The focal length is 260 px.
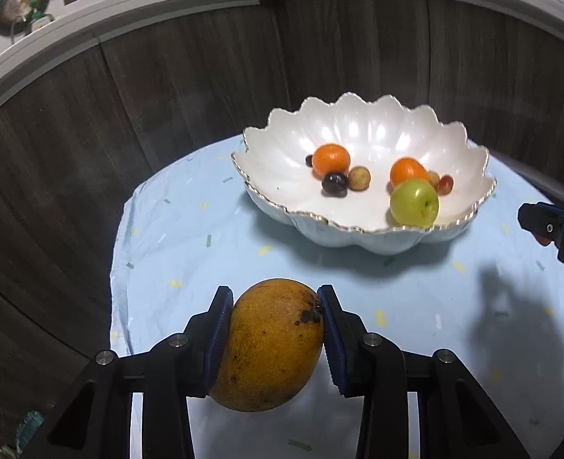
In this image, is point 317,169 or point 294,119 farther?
point 294,119

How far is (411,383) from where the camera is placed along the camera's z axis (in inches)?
2.47

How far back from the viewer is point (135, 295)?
21.7cm

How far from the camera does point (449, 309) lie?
0.555 feet

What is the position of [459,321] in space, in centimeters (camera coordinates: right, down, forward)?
(14.4, 7.5, 15.9)

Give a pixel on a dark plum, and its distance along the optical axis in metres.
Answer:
(335, 183), 0.260 metres

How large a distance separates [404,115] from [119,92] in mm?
455

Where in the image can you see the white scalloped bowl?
(363, 132)

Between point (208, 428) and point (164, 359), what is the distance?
121mm

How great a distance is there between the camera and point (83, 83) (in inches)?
10.11

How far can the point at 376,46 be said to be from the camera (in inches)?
16.29

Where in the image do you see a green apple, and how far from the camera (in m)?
[414,201], 0.200 m

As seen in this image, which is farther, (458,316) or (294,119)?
(294,119)

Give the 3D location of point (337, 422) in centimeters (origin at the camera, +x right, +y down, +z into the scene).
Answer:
(3.8, 12.7, 12.9)

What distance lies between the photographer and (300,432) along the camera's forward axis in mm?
128

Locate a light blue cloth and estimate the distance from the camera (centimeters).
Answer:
(202,235), 26.7 centimeters

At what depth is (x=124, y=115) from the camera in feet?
1.125

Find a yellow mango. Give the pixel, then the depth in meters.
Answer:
(271, 344), 0.088 meters

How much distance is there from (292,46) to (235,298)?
62.3 cm

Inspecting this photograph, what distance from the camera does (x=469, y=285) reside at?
0.585 ft

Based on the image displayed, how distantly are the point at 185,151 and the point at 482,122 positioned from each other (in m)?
0.630

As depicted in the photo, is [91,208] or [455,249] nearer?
[455,249]
